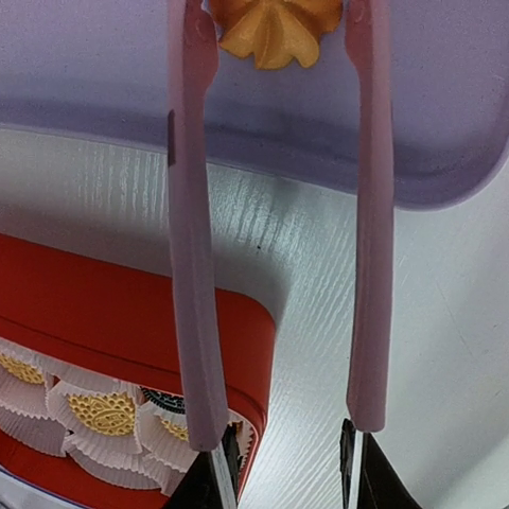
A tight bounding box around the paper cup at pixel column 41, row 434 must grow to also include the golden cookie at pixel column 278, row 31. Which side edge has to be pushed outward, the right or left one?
Right.
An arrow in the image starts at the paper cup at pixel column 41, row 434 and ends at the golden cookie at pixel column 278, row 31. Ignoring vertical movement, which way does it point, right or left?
Right.
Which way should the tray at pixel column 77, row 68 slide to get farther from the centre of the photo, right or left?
Left.
